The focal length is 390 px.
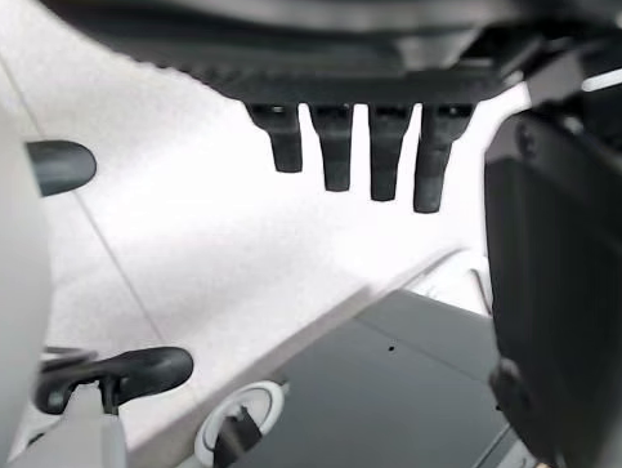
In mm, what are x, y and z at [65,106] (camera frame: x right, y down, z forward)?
(-289, -152, 507)

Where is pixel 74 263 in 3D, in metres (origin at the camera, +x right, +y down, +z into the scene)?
(-0.289, 0.036, 0.528)

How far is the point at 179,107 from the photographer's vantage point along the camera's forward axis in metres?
0.56

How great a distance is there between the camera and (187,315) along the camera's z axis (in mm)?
592

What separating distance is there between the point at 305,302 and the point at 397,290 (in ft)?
0.55

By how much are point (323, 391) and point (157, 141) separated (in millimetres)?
401

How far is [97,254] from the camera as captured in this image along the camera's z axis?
1.766 ft

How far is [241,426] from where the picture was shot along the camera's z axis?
547mm

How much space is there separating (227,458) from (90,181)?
38.0cm

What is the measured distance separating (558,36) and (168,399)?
2.100 feet

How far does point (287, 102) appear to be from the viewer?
0.09m

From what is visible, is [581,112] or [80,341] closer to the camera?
[581,112]

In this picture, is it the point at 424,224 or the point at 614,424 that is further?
the point at 424,224

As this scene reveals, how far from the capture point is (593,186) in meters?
0.06

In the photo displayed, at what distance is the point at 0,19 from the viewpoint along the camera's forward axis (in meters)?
0.47

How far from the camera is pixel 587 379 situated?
0.07m

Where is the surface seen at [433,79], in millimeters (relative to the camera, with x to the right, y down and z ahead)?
(23, -29, 72)

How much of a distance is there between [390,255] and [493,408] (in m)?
0.38

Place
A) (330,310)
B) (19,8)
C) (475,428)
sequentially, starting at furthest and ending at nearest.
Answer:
(330,310) > (19,8) > (475,428)

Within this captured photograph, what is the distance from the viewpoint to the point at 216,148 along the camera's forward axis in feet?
1.93

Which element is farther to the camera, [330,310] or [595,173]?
[330,310]

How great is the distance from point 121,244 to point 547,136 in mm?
563

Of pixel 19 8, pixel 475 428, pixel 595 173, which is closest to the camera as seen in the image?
pixel 595 173
